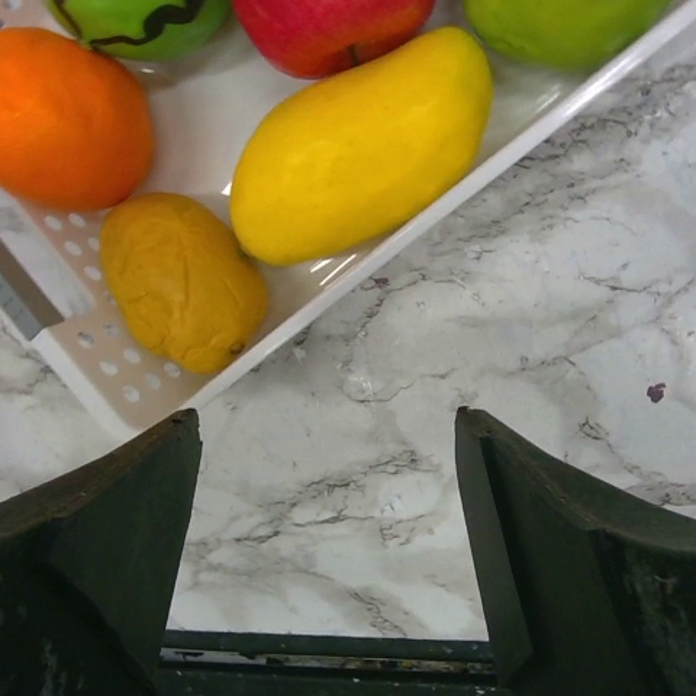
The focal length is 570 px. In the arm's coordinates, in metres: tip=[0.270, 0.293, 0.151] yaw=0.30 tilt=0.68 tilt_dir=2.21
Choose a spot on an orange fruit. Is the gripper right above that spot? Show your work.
Orange fruit: at (55, 112)
Where the gripper would land: (415, 329)
Gap right in the picture ≈ -0.124 m
Gap up in the picture ≈ 0.095 m
Picture right, in the arm's axes = (cos(yaw), sin(yaw)) = (cos(0.30), sin(0.30)) = (0.955, 0.296)
Picture up, in the arm's axes = (-sin(yaw), cos(yaw)) = (-0.296, 0.955)
Move = gap right × picture right + gap up × picture up = -0.124 × (0.955, 0.296) + 0.095 × (-0.296, 0.955) = (-0.147, 0.054) m
Target = tip + move = (0.270, 0.293) + (-0.147, 0.054) = (0.123, 0.347) m
Length of the move = √((-0.147)² + 0.054²) = 0.157 m
Lined up (within 0.02 m)? 0.157 ≥ 0.02, so no
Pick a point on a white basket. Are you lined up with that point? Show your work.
White basket: at (210, 100)
Where the gripper would land: (415, 329)
Gap right in the picture ≈ -0.098 m
Gap up in the picture ≈ 0.111 m
Picture right, in the arm's axes = (cos(yaw), sin(yaw)) = (cos(0.30), sin(0.30)) = (0.955, 0.296)
Picture up, in the arm's axes = (-sin(yaw), cos(yaw)) = (-0.296, 0.955)
Move = gap right × picture right + gap up × picture up = -0.098 × (0.955, 0.296) + 0.111 × (-0.296, 0.955) = (-0.126, 0.077) m
Target = tip + move = (0.270, 0.293) + (-0.126, 0.077) = (0.144, 0.370) m
Length of the move = √((-0.126)² + 0.077²) = 0.148 m
Lined up (within 0.02 m)? 0.148 ≥ 0.02, so no
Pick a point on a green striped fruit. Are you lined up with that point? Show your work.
Green striped fruit: at (134, 29)
Where the gripper would land: (415, 329)
Gap right in the picture ≈ -0.095 m
Gap up in the picture ≈ 0.125 m
Picture right, in the arm's axes = (cos(yaw), sin(yaw)) = (cos(0.30), sin(0.30)) = (0.955, 0.296)
Picture up, in the arm's axes = (-sin(yaw), cos(yaw)) = (-0.296, 0.955)
Move = gap right × picture right + gap up × picture up = -0.095 × (0.955, 0.296) + 0.125 × (-0.296, 0.955) = (-0.128, 0.091) m
Target = tip + move = (0.270, 0.293) + (-0.128, 0.091) = (0.142, 0.384) m
Length of the move = √((-0.128)² + 0.091²) = 0.157 m
Lined up (within 0.02 m)? 0.157 ≥ 0.02, so no
